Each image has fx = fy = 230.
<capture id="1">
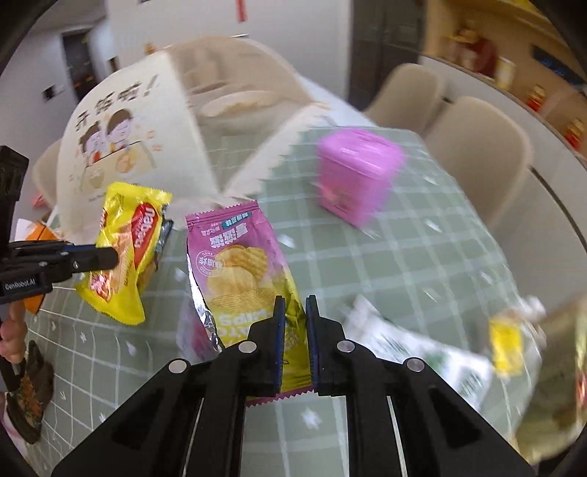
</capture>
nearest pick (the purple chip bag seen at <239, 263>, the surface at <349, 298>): The purple chip bag seen at <239, 263>.
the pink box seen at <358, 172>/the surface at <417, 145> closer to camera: The pink box seen at <358, 172>.
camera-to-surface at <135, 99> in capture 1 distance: 22.9 cm.
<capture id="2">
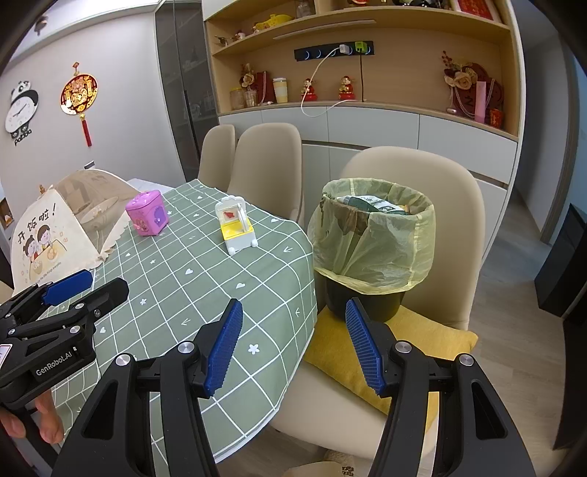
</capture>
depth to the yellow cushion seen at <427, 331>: 42.7 cm.
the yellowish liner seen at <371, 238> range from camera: 33.1 cm.
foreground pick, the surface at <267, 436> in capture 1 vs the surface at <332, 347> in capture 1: The surface at <332, 347> in capture 1.
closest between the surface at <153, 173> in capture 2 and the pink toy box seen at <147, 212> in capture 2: The pink toy box seen at <147, 212> in capture 2.
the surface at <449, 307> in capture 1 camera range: 21.2 cm.
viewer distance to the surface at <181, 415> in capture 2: 4.5 cm.
